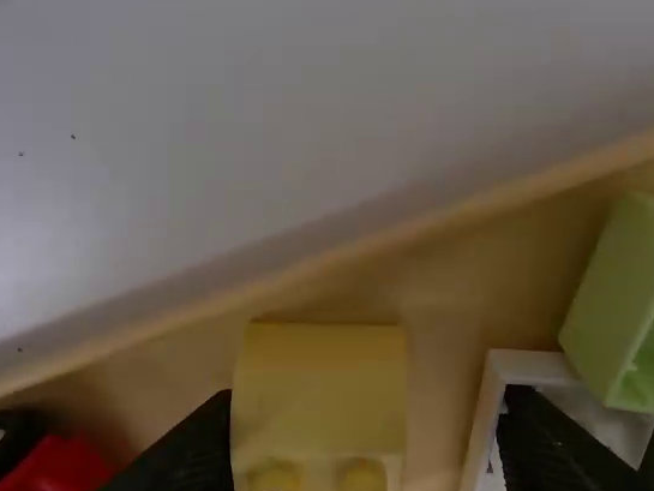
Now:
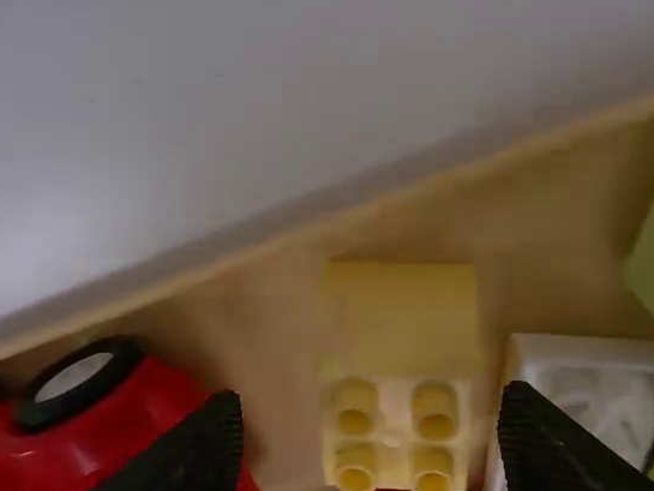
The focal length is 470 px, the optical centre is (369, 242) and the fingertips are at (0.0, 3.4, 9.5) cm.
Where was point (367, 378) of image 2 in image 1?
[287, 457]
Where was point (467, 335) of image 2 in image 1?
[396, 405]
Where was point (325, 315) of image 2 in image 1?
[243, 386]
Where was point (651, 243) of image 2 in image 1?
[585, 309]
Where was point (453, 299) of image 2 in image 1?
[380, 366]
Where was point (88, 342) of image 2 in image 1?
out of view
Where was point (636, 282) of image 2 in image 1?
[573, 353]
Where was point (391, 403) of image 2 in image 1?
[314, 487]
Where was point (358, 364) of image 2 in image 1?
[278, 442]
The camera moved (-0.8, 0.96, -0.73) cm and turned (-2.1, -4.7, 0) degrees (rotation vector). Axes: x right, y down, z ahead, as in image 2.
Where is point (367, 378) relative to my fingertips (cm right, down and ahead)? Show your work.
Same point in image 1: (287, 457)
Lens distortion: small
With the camera's turn undone = (287, 457) rotated by (2.1, 4.7, 0) degrees = (327, 434)
Shift in y = 434 − 378 = 56 px
Pixels from centre = 434 − 242 = 192 px
Depth = (focal length × move down − pixels from centre × move ahead) / shift = (470 × 0.96 − 192 × (-0.73)) / 56 = (451.2 − (-140.16)) / 56 = 591.36 / 56 = 10.6 cm
Right of the camera = (x − centre x) × depth / focal length = (367 − 369) × 10.6 / 470 = 0.0 cm
Down from the camera = (y − centre y) × depth / focal length = (378 − 242) × 10.6 / 470 = 3.1 cm
Offset = (right, down, depth) − fingertips = (0.0, 3.1, 10.6) − (0.0, 3.4, 9.5) = (0.0, -0.3, 1.1) cm
Between the fingers? maybe
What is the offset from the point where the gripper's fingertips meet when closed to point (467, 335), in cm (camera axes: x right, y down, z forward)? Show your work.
Same point in image 1: (396, 405)
Lens distortion: small
With the camera's turn undone = (396, 405) rotated by (2.1, 4.7, 0) degrees = (434, 387)
Shift in y = 387 − 335 = 52 px
Pixels from centre = 387 − 242 = 145 px
Depth = (focal length × move down − pixels from centre × move ahead) / shift = (470 × 0.96 − 145 × (-0.73)) / 52 = (451.2 − (-105.85)) / 52 = 557.05 / 52 = 10.7 cm
Right of the camera = (x − centre x) × depth / focal length = (467 − 369) × 10.7 / 470 = 2.2 cm
Down from the camera = (y − centre y) × depth / focal length = (335 − 242) × 10.7 / 470 = 2.1 cm
Offset = (right, down, depth) − fingertips = (2.2, 2.1, 10.7) − (0.0, 3.4, 9.5) = (2.2, -1.3, 1.2) cm
Between the fingers? no
